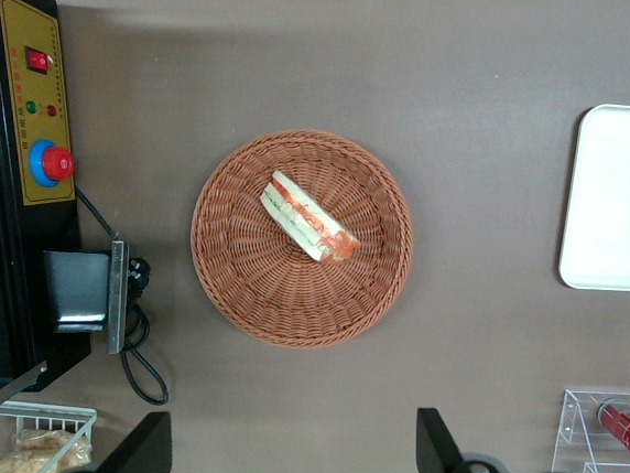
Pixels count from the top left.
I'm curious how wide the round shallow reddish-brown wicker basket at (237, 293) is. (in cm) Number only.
29.7
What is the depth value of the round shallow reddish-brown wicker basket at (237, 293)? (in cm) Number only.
60.1
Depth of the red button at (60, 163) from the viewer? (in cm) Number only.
53.8
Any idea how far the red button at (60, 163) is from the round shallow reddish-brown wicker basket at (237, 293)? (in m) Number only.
0.278
